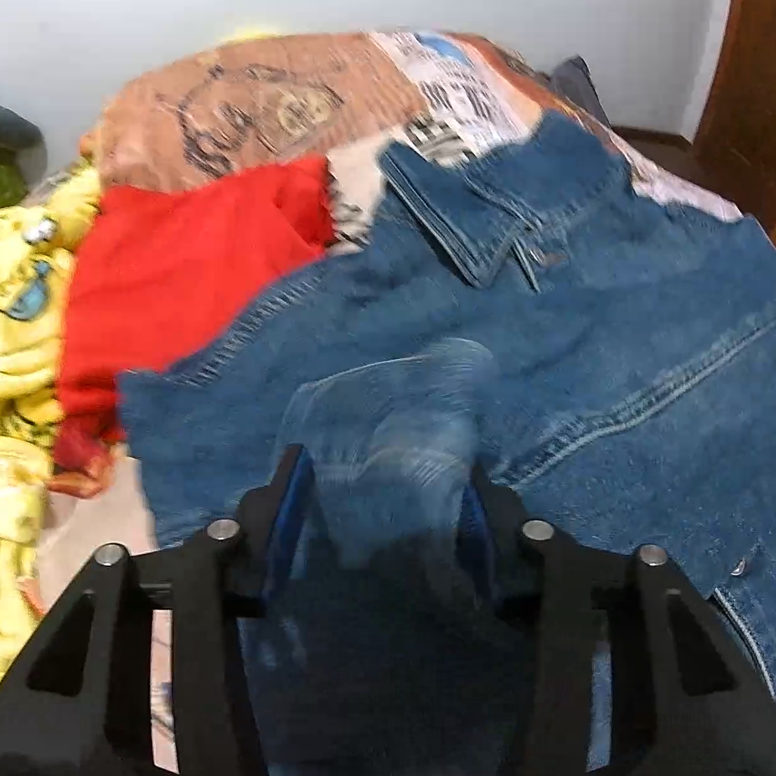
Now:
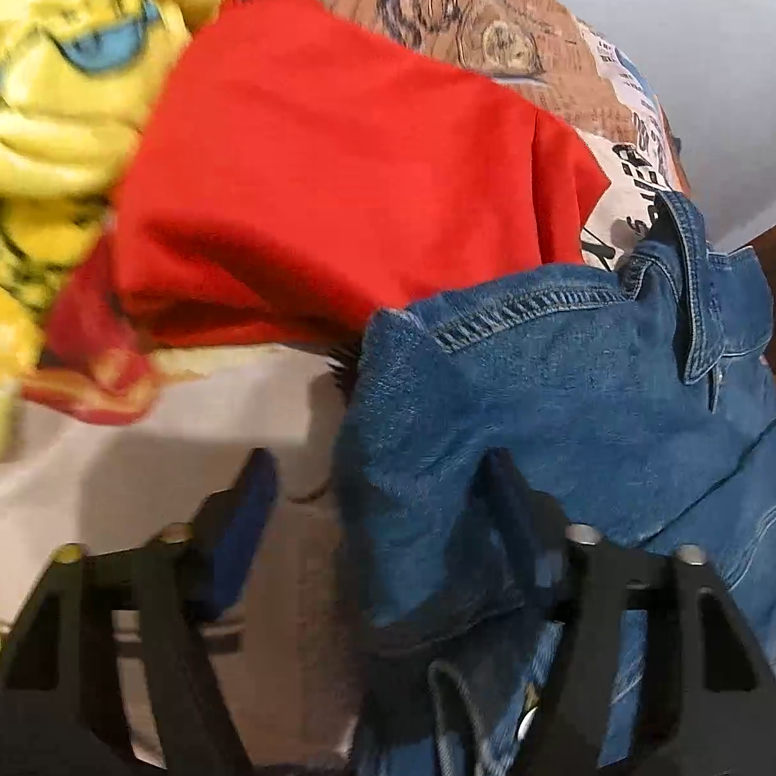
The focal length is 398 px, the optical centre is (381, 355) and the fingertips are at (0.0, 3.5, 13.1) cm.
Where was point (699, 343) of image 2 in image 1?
[459, 246]
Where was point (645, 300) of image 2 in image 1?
[364, 252]
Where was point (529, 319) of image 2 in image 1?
[258, 330]
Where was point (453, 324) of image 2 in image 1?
[208, 361]
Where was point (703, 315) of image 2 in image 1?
[451, 221]
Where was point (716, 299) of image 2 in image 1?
[498, 191]
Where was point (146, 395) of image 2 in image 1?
[111, 473]
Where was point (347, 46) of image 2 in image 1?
[156, 214]
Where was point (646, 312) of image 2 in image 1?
[357, 263]
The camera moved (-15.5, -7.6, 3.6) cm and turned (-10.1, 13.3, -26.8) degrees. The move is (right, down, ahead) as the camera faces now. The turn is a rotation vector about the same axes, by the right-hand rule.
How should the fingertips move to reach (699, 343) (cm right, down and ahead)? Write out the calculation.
Same point in image 1: (459, 246)
Lens distortion: too large to triangulate
Depth ≈ 17.4 cm
Right of the camera ≈ 18.3 cm
Down from the camera ≈ -0.7 cm
Offset = (right, down, depth) − fingertips = (18.3, -0.7, 17.4) − (0.0, 3.5, 13.1) = (18.3, -4.2, 4.3) cm
Between the fingers? no
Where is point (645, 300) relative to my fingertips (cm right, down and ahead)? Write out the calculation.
Same point in image 1: (364, 252)
Lens distortion: too large to triangulate
Depth ≈ 17.1 cm
Right of the camera ≈ 13.6 cm
Down from the camera ≈ -2.8 cm
Offset = (right, down, depth) − fingertips = (13.6, -2.8, 17.1) − (0.0, 3.5, 13.1) = (13.6, -6.3, 4.0) cm
Between the fingers? no
